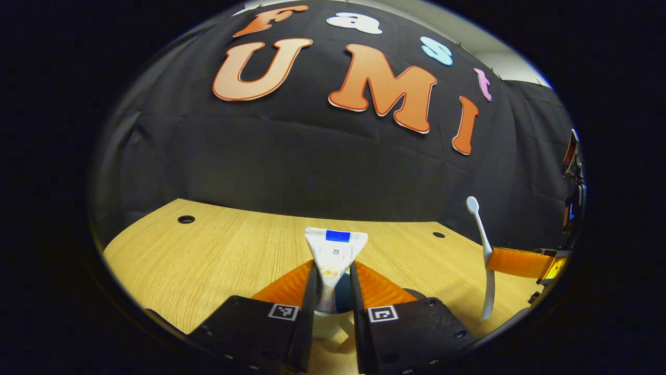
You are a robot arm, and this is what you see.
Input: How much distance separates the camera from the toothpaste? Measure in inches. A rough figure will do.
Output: 5
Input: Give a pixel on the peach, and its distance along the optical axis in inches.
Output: peach not found
